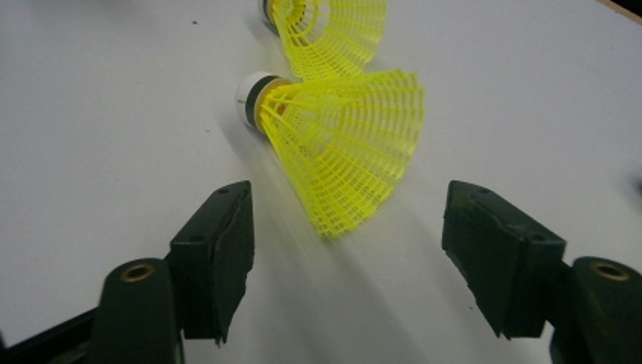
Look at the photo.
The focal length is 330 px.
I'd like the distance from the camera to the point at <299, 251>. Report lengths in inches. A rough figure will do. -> 5 inches
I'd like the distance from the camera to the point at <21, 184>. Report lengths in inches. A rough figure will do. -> 5 inches
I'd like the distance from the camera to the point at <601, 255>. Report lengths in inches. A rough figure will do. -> 6 inches
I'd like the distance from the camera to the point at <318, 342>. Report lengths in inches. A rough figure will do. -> 4 inches
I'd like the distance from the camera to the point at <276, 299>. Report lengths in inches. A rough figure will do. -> 5 inches
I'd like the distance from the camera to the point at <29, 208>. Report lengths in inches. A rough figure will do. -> 5 inches
